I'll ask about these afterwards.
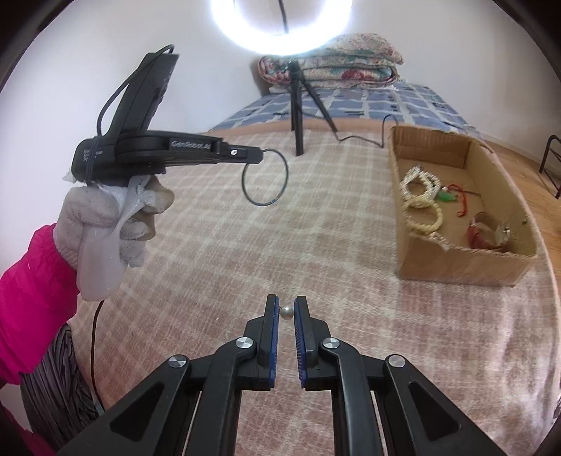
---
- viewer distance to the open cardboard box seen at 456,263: 14.1 cm
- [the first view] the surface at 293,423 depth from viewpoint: 13.0 cm
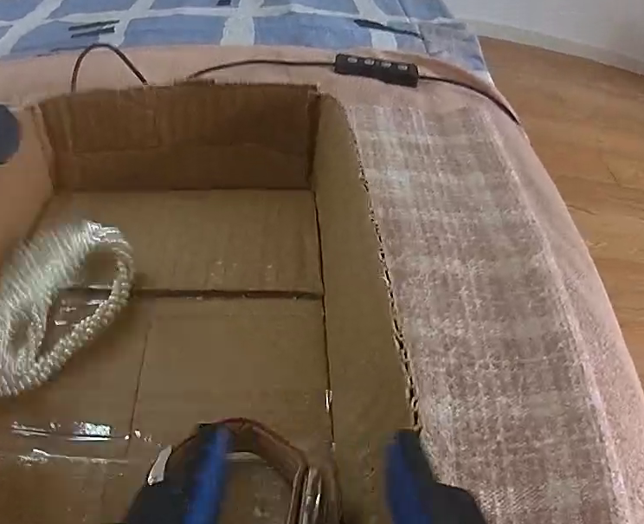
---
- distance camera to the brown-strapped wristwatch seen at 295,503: 14.5 cm
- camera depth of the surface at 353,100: 38.8 cm
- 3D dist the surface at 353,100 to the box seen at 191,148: 15.7 cm
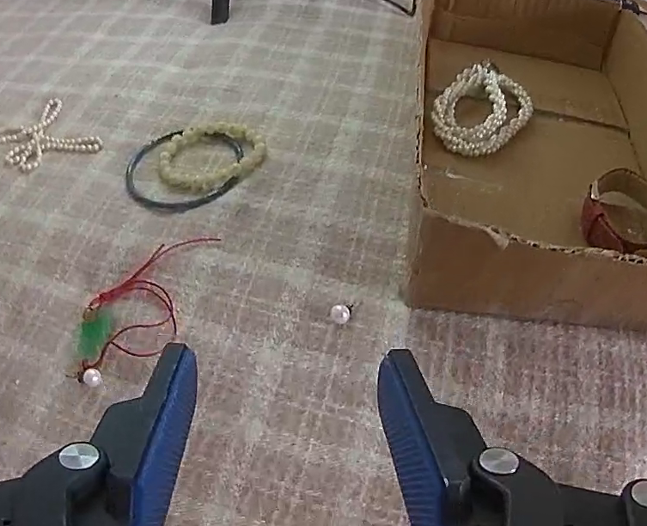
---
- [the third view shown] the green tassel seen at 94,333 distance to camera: 23.4 cm
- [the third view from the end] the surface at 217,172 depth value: 41.9 cm
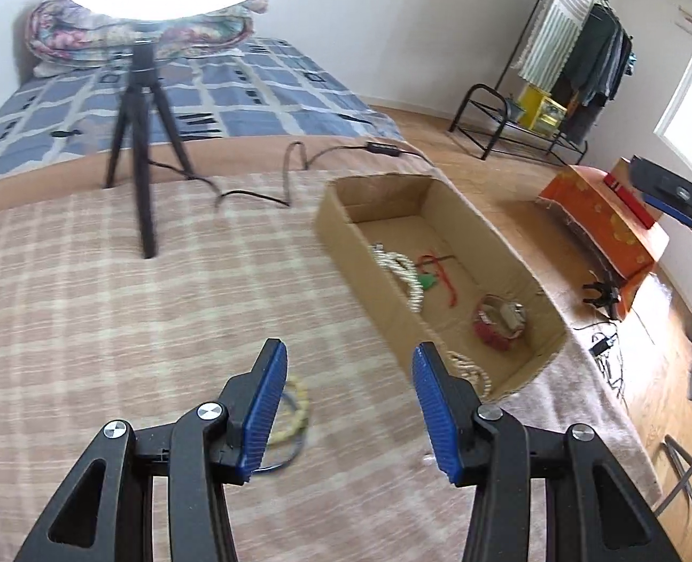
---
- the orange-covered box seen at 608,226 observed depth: 118.1 cm
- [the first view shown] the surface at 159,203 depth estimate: 15.4 cm
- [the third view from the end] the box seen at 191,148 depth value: 27.8 cm
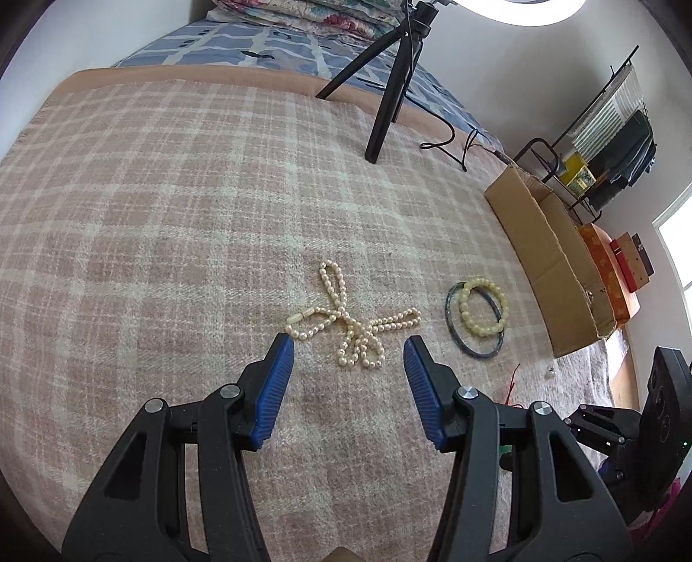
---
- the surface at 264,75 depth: 28.9 cm
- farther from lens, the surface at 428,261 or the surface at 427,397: the surface at 428,261
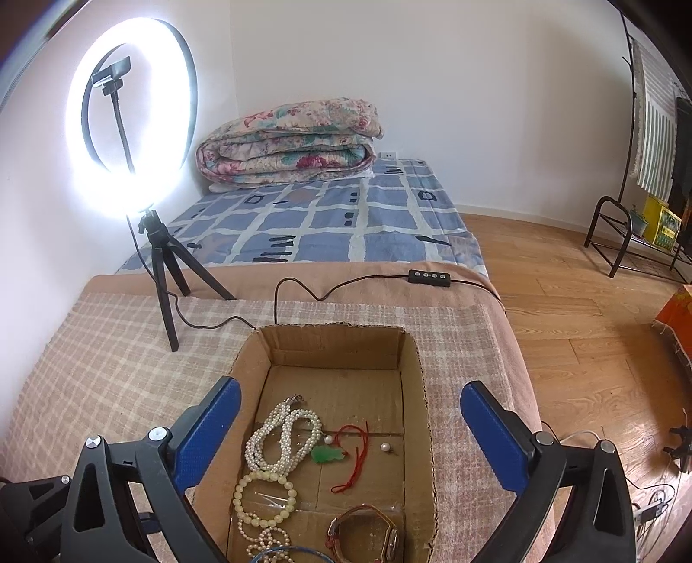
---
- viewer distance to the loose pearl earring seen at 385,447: 22.2 cm
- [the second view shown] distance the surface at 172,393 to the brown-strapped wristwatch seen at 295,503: 7.7 cm
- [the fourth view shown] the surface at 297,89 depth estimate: 72.7 cm
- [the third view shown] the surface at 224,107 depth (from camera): 33.5 cm
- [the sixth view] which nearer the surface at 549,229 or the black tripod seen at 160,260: the black tripod seen at 160,260
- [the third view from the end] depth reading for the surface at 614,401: 32.3 cm
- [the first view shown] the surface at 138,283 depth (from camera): 26.7 cm
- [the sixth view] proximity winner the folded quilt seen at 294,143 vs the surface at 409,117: the folded quilt seen at 294,143
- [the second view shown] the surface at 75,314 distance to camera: 22.1 cm
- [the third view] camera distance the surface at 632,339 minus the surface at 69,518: 17.5 cm
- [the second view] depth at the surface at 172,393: 20.0 cm
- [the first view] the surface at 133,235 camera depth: 14.9 cm
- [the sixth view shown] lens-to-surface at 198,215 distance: 82.0 cm
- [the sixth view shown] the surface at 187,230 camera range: 71.6 cm
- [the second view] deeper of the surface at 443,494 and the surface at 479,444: the surface at 479,444
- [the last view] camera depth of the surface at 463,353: 30.0 cm
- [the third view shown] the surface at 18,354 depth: 22.4 cm
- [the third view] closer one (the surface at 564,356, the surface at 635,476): the surface at 635,476
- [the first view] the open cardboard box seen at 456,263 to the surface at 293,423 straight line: 19.1 cm
